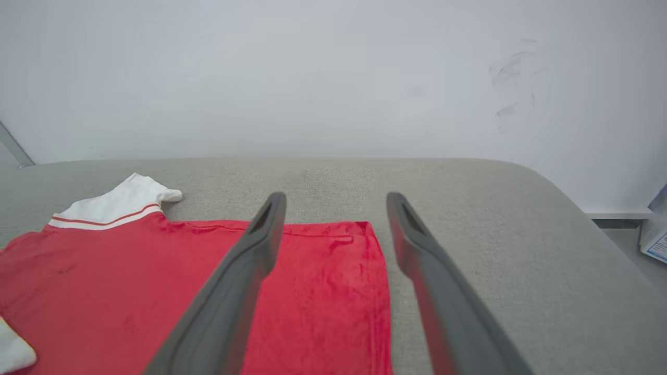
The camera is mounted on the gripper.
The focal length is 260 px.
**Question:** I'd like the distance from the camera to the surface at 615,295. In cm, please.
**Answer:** around 23.1 cm

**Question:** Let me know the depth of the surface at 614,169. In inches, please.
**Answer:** around 24.6 in

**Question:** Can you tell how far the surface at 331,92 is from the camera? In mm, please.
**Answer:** around 574 mm

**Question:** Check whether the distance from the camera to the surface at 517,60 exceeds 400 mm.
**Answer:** yes

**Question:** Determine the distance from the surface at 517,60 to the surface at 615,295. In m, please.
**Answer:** around 0.466 m

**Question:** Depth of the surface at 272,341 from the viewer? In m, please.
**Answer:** around 0.205 m

